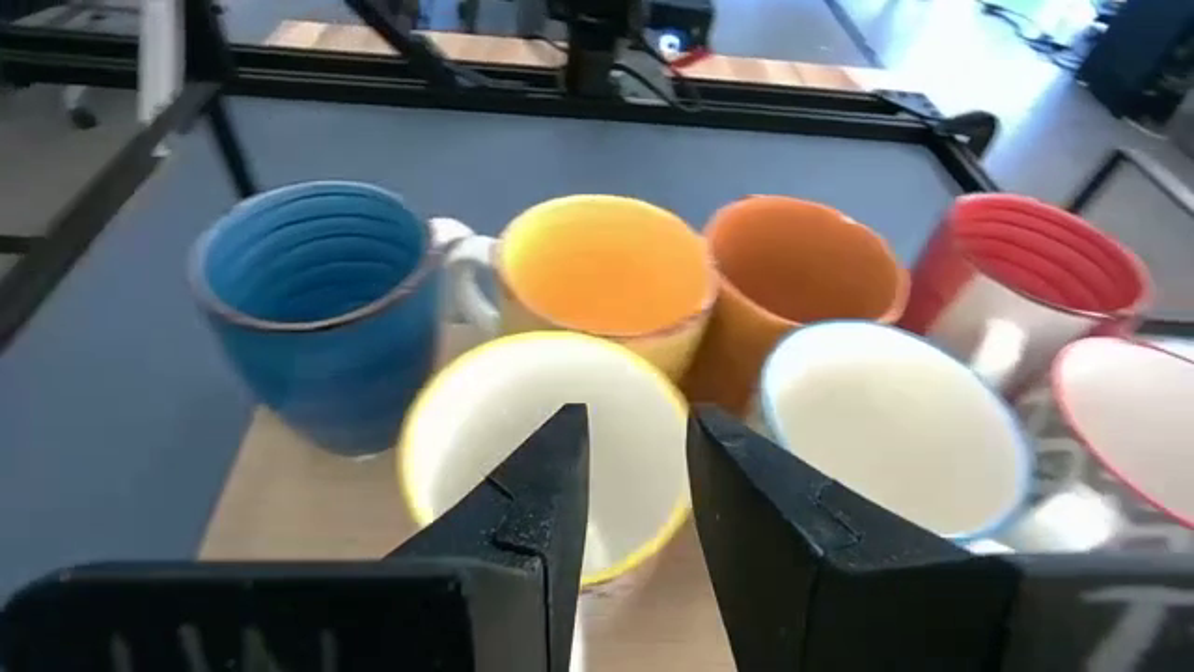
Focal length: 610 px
### For a 0.2 m opening, is the blue mug seen at (x=318, y=262) narrow enough?
Yep

